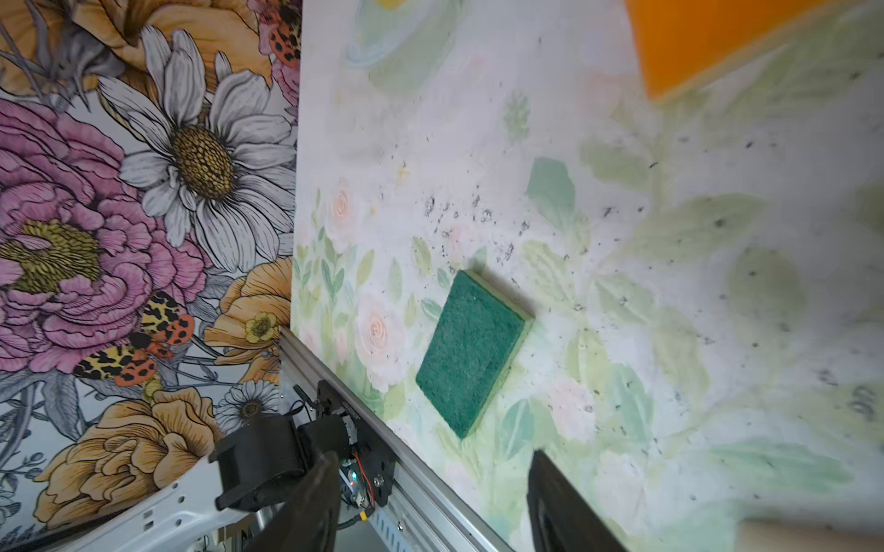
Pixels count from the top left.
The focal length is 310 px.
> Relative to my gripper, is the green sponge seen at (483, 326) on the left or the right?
Right.
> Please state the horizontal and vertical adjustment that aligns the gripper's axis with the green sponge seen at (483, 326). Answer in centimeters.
4.1 cm to the right, then 4.1 cm down.
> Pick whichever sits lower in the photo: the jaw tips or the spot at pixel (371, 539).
The spot at pixel (371, 539).
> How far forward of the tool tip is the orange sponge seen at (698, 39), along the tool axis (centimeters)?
Approx. 11.2 cm.
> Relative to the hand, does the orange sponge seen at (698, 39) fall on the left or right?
Right.
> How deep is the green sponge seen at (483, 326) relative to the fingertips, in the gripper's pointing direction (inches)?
Approx. 5.5 in.
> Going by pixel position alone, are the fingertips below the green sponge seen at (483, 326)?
Yes.
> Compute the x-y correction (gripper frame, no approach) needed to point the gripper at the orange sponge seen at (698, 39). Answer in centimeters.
12.3 cm to the right, then 12.1 cm up.
